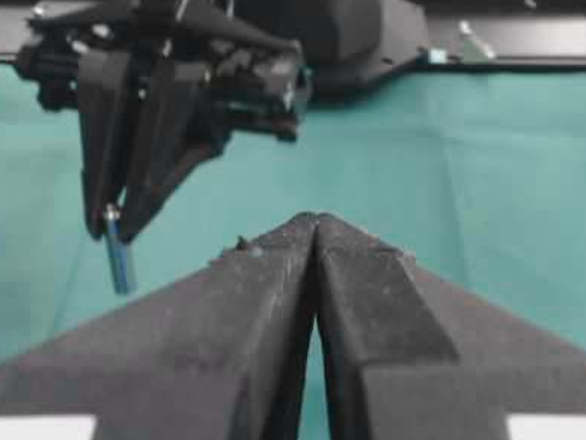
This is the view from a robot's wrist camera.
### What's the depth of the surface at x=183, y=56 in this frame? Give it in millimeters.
387 mm.

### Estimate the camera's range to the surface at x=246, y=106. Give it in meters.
0.403 m.

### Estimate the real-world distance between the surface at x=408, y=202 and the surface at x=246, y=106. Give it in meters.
0.193 m.

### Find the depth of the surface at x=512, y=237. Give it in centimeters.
54.7 cm.

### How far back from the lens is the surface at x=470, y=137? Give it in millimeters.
625 mm.

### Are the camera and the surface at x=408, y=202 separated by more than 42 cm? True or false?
True.

